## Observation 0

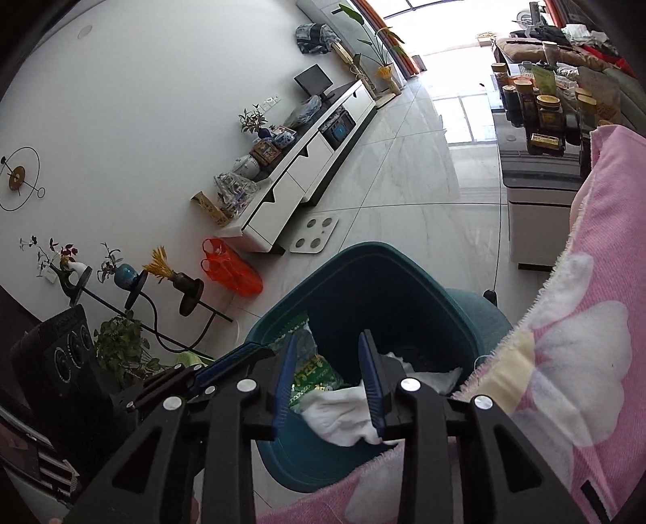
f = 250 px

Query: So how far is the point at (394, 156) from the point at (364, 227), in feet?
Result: 2.1ft
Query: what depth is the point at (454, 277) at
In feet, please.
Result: 2.7ft
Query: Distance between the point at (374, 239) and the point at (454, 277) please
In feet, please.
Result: 1.5ft
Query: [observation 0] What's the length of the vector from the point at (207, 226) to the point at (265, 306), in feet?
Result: 2.2ft
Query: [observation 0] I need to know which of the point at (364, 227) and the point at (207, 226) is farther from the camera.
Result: the point at (207, 226)
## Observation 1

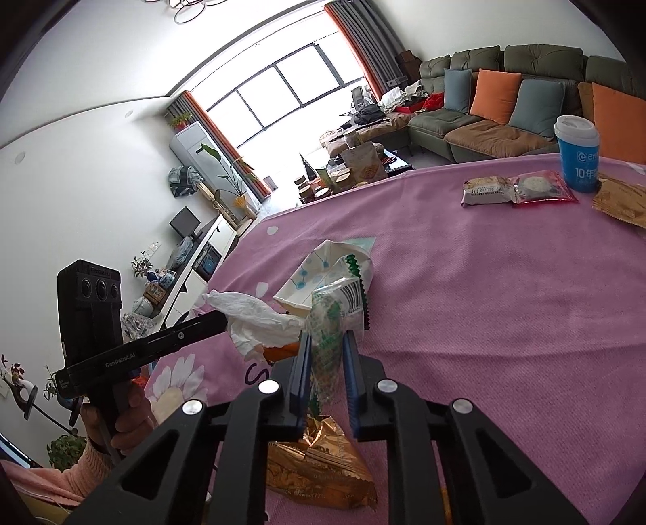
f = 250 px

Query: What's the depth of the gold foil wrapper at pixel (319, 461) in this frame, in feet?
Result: 0.3ft
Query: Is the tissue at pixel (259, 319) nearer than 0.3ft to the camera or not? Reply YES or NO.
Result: NO
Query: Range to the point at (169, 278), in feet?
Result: 5.9ft
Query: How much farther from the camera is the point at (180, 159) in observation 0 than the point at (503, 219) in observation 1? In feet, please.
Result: 3.5ft
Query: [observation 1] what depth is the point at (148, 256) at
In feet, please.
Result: 6.2ft
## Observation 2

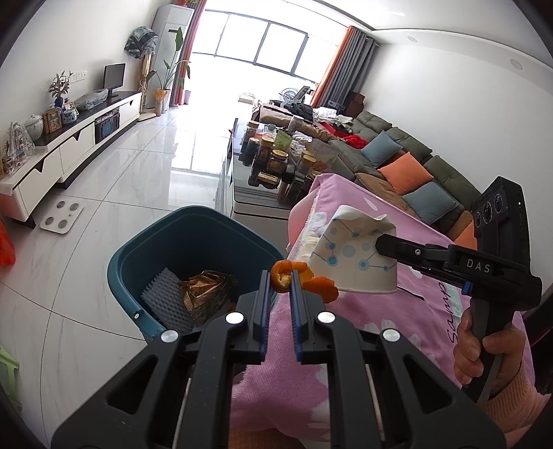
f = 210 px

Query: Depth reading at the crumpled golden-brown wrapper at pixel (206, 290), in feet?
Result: 0.9ft
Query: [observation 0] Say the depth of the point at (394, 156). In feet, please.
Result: 4.8ft
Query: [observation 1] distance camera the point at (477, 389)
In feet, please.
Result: 0.4ft
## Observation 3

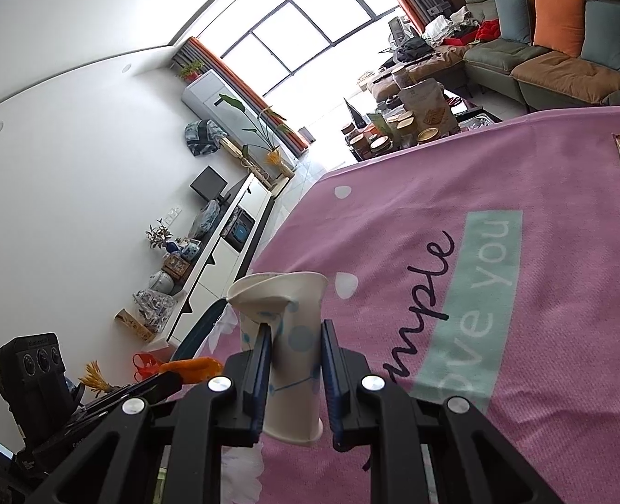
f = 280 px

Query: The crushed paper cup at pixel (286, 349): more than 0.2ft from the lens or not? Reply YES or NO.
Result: YES
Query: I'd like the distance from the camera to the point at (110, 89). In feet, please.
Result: 6.6ft
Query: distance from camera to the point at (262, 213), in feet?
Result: 8.7ft
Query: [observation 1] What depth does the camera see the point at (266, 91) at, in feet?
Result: 11.6ft
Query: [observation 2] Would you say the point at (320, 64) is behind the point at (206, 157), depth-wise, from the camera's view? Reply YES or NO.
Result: YES
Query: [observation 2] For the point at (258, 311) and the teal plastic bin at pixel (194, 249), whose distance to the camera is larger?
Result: the teal plastic bin at pixel (194, 249)
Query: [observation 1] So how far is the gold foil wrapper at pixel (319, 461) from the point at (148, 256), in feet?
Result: 8.1ft
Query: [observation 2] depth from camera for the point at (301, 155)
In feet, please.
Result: 3.2ft
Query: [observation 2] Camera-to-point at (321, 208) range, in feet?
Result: 1.0ft
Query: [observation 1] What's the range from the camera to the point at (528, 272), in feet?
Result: 0.5ft
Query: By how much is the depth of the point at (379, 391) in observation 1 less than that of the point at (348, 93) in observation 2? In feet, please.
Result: 9.4ft
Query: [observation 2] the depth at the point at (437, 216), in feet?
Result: 4.2ft
